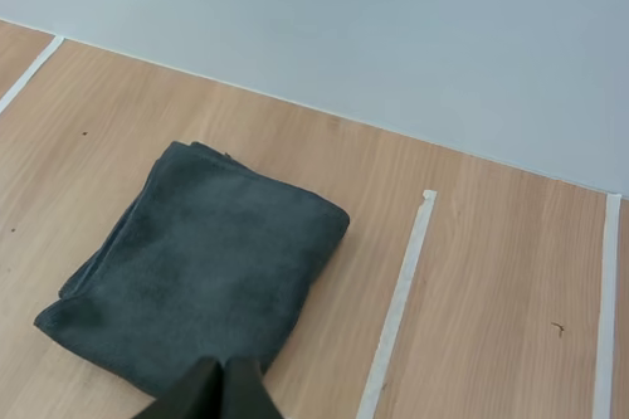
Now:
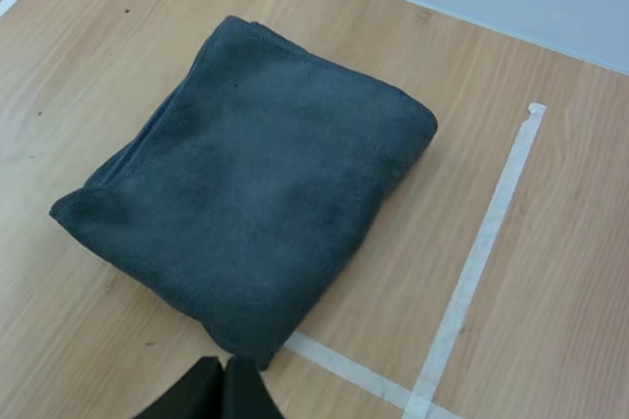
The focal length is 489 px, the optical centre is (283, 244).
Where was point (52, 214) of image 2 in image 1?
[36, 324]
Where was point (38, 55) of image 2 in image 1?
[8, 178]
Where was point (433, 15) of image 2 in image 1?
[341, 122]
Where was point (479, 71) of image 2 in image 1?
[382, 166]
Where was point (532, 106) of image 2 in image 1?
[426, 192]
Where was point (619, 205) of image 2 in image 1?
[498, 269]
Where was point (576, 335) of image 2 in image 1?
[474, 379]
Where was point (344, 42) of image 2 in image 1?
[270, 149]
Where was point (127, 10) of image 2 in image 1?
[85, 133]
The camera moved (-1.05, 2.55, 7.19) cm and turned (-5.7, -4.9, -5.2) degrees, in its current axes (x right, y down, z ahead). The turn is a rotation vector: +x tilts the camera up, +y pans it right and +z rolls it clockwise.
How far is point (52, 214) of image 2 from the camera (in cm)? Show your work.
Match in image 1: (36, 324)
Lens distortion: small
Corrected for the turn = (36, 324) rotated by (5.7, 4.9, 5.2) degrees = (85, 253)
Disparity in y = 253 - 214 = 39 px
Pixels from centre = 253 - 244 = 9 px
Depth = (focal length * move down - pixels from centre * move ahead) / disparity = (489 * 2.55 - 9 * 7.19) / 39 = (1246.95 - 64.71) / 39 = 1182.24 / 39 = 30.3 cm
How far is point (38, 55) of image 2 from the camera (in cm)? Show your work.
Match in image 1: (8, 178)
Lens distortion: small
Corrected for the turn = (8, 178) rotated by (5.7, 4.9, 5.2) degrees = (65, 109)
Disparity in y = 109 - 55 = 54 px
Pixels from centre = 109 - 244 = -135 px
Depth = (focal length * move down - pixels from centre * move ahead) / disparity = (489 * 2.55 - (-135) * 7.19) / 54 = (1246.95 - (-970.65)) / 54 = 2217.6 / 54 = 41.1 cm
